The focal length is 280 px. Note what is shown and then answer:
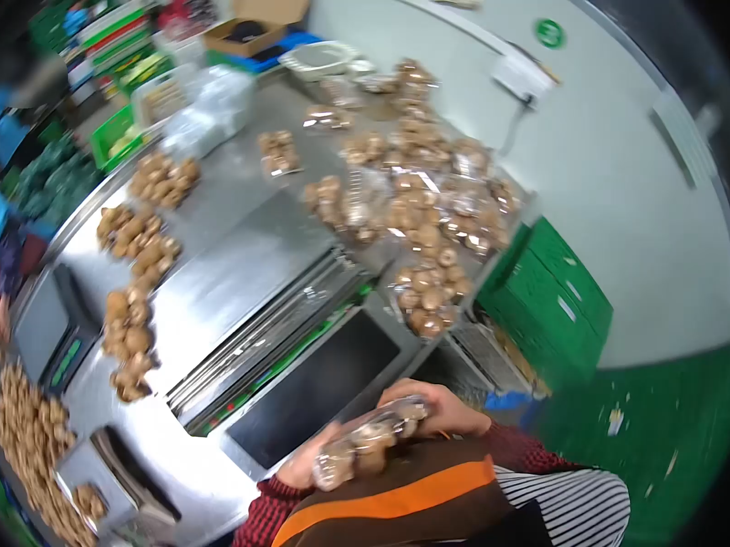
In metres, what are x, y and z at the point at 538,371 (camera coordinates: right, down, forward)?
(0.732, 0.412, 0.957)

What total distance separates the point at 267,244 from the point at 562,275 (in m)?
1.022

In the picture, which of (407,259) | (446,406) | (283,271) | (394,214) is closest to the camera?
(446,406)

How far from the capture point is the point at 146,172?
24.50 inches

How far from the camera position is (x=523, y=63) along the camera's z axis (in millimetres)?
558

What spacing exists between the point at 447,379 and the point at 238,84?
65.05 inches

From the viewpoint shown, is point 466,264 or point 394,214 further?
point 466,264

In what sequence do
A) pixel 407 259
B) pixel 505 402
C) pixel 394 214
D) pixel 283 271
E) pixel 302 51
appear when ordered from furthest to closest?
pixel 505 402 > pixel 302 51 > pixel 407 259 > pixel 394 214 > pixel 283 271

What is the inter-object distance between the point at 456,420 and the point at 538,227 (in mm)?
877

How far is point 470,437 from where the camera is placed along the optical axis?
13.05 inches

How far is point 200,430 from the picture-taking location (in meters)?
0.406

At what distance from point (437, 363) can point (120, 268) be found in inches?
60.02

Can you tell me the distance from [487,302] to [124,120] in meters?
3.014

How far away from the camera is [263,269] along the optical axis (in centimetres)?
51.7

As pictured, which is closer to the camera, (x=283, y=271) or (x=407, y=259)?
(x=283, y=271)

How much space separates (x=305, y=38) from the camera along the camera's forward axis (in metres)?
0.920

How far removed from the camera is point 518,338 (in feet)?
3.108

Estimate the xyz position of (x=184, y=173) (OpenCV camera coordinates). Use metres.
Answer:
(-0.536, -0.298, 0.666)

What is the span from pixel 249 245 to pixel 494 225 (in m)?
0.656

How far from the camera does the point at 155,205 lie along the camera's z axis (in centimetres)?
62.0

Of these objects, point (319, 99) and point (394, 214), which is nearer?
point (394, 214)

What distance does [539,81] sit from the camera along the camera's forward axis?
22.21 inches

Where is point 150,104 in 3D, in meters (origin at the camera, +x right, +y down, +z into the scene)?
(-1.301, -1.038, 1.093)
